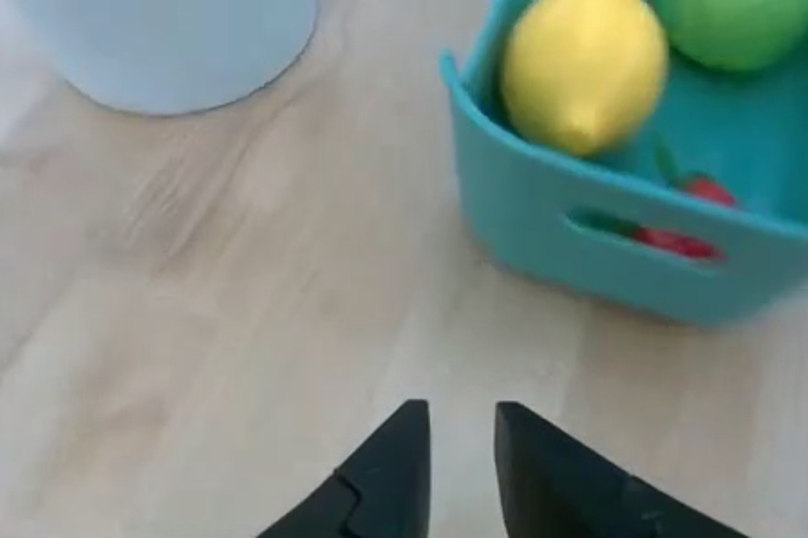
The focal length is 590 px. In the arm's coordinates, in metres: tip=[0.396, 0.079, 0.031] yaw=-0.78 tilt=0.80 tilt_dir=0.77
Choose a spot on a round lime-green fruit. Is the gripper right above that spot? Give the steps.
Round lime-green fruit: pixel (736, 35)
Where the gripper would land: (452, 473)
Error right in the picture ≈ 0.080 m
Error up in the picture ≈ 0.116 m
Picture right, in the arm's axes = (cos(yaw), sin(yaw)) = (cos(-0.78), sin(-0.78)) = (0.711, -0.703)
Picture up, in the arm's axes = (-sin(yaw), cos(yaw)) = (0.703, 0.711)
Move = error right · picture right + error up · picture up = 0.080 · (0.711, -0.703) + 0.116 · (0.703, 0.711) = (0.138, 0.026) m
Goal = tip + move = (0.396, 0.079) + (0.138, 0.026) = (0.534, 0.105) m
Length of the move = √(0.138² + 0.026²) = 0.140 m
Lined up (within 0.02 m)? 0.140 ≥ 0.02, so no
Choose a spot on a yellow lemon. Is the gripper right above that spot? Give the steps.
Yellow lemon: pixel (586, 51)
Where the gripper would land: (452, 473)
Error right in the picture ≈ 0.032 m
Error up in the picture ≈ 0.093 m
Picture right, in the arm's axes = (cos(yaw), sin(yaw)) = (cos(-0.78), sin(-0.78)) = (0.711, -0.703)
Picture up, in the arm's axes = (-sin(yaw), cos(yaw)) = (0.703, 0.711)
Move = error right · picture right + error up · picture up = 0.032 · (0.711, -0.703) + 0.093 · (0.703, 0.711) = (0.088, 0.044) m
Goal = tip + move = (0.396, 0.079) + (0.088, 0.044) = (0.484, 0.123) m
Length of the move = √(0.088² + 0.044²) = 0.098 m
Lined up (within 0.02 m)? 0.098 ≥ 0.02, so no
